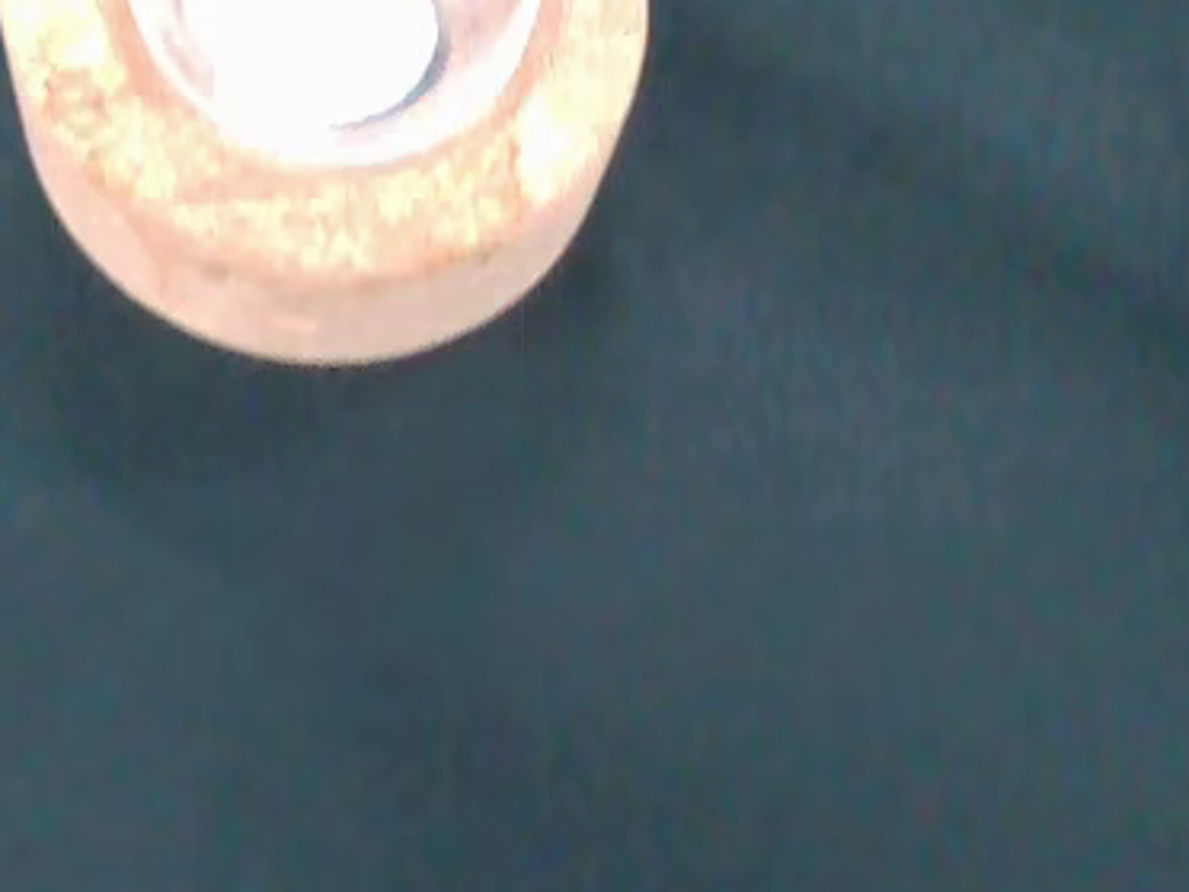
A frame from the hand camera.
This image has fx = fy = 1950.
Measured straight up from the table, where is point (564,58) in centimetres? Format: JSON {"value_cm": 2.9}
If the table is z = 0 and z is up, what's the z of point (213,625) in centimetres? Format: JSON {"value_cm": 0.0}
